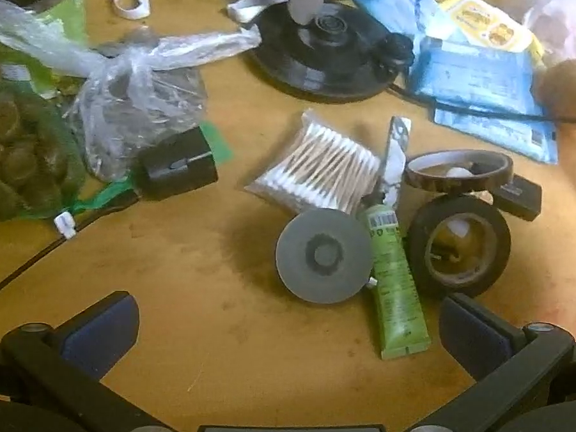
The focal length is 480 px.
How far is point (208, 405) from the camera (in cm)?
26.2
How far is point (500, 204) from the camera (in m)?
0.361
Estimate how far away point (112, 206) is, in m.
0.320
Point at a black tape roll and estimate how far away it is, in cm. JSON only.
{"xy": [448, 262], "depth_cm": 32.0}
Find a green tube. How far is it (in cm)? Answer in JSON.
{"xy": [402, 320], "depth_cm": 29.7}
